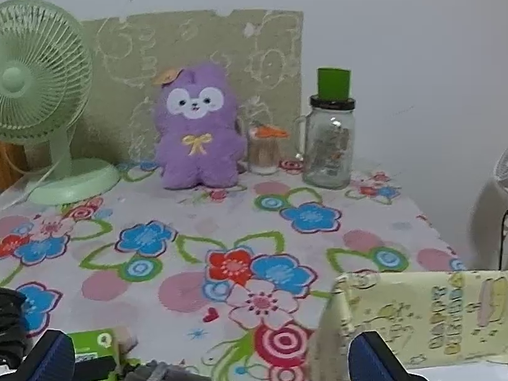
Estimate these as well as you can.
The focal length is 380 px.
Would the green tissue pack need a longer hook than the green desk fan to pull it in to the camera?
No
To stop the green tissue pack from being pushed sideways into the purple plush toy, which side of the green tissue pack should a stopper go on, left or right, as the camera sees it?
Right
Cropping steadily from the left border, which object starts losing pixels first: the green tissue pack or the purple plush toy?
The green tissue pack
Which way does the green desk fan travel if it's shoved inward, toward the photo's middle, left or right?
Right
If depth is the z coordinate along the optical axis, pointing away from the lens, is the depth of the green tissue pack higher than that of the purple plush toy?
No
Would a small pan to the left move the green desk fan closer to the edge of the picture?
No
